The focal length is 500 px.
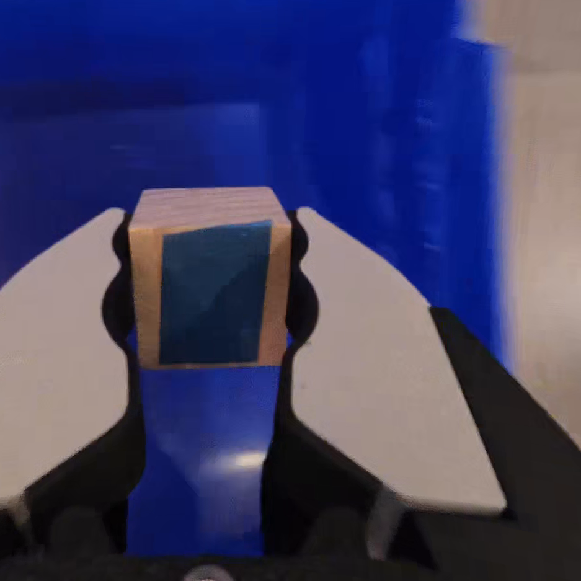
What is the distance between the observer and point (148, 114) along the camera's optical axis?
0.210 metres

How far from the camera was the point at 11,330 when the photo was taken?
0.081m

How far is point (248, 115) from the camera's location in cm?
23.3

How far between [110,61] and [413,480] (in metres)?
0.187

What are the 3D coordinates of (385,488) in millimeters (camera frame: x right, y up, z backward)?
(11, -24, -68)

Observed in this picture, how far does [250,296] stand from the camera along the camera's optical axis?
122mm

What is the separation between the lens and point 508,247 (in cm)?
32.8

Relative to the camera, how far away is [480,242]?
18.2 centimetres

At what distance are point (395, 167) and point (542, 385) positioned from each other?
0.740 feet

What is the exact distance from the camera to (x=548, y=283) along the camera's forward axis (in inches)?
13.75

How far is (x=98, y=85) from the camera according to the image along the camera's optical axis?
198 millimetres

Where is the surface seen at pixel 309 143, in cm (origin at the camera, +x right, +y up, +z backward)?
(0.7, 7.4, -24.6)

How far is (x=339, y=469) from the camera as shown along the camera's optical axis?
0.069 meters

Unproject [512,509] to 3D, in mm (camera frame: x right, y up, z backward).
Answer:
(26, -26, -68)
